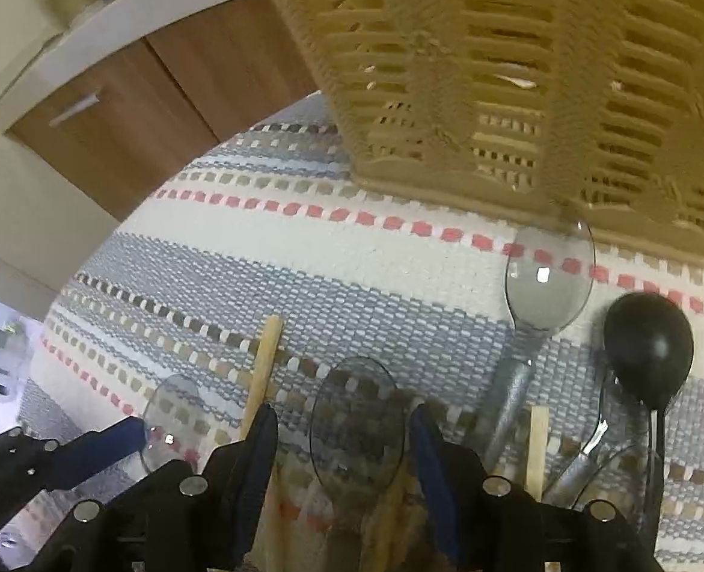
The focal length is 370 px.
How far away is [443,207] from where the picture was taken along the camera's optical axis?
6.19 inches

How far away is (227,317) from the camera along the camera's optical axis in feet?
0.539

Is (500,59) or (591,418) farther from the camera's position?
(591,418)

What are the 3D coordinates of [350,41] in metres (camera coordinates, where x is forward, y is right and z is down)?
(0.097, 0.000, -0.076)

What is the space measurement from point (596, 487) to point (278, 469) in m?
0.122

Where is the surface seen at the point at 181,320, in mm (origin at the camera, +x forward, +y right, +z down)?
(172, -86, 16)

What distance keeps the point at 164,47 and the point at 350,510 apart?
402 mm

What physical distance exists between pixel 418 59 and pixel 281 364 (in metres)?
0.123

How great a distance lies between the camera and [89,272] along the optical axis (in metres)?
0.212

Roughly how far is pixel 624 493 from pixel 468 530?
0.084 meters

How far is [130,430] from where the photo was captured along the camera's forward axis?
0.464 ft

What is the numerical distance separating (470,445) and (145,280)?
7.43 inches

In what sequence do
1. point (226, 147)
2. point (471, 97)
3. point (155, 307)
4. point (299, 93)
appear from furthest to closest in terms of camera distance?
1. point (299, 93)
2. point (226, 147)
3. point (155, 307)
4. point (471, 97)

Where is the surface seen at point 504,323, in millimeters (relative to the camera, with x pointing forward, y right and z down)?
(130, 57, 13)

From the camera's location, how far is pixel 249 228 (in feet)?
0.600

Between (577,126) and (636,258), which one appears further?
(636,258)

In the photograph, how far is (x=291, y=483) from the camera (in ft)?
0.413

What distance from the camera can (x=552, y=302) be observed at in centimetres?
12.7

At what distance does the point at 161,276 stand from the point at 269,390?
0.324 feet

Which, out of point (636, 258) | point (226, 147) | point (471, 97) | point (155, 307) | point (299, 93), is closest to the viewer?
point (471, 97)

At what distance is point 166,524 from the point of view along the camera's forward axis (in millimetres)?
58

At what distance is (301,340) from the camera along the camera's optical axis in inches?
5.89

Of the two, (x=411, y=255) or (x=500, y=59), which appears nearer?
(x=500, y=59)
